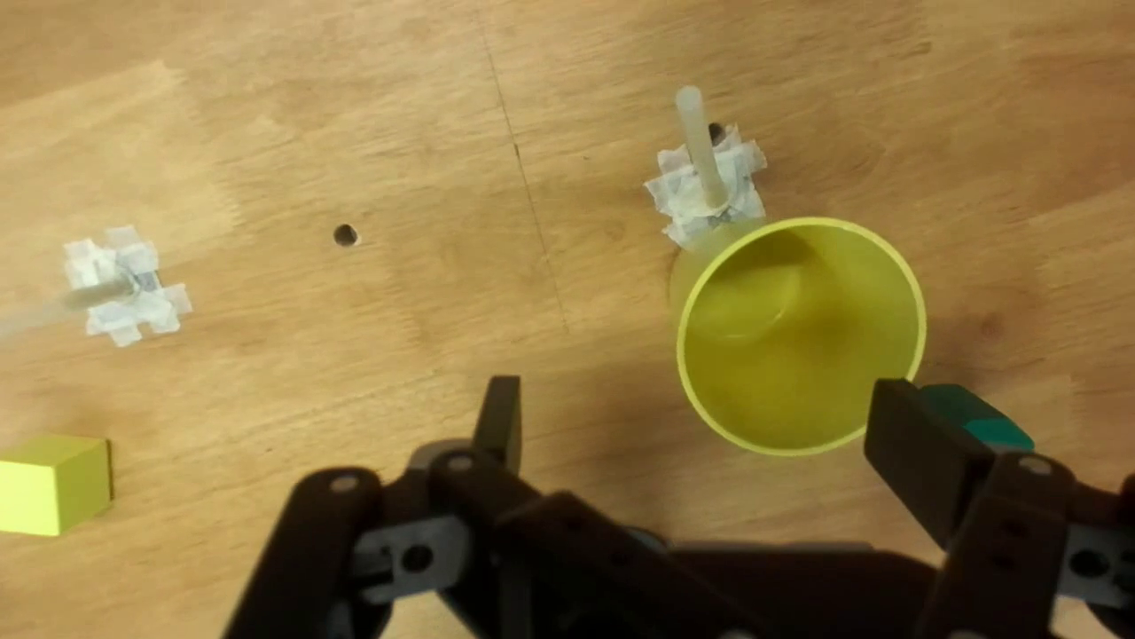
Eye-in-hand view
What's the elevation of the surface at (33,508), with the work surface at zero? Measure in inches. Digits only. 1.1
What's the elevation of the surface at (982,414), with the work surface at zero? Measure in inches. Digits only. 1.3
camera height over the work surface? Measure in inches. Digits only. 10.6
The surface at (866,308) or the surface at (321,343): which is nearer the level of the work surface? surface at (321,343)
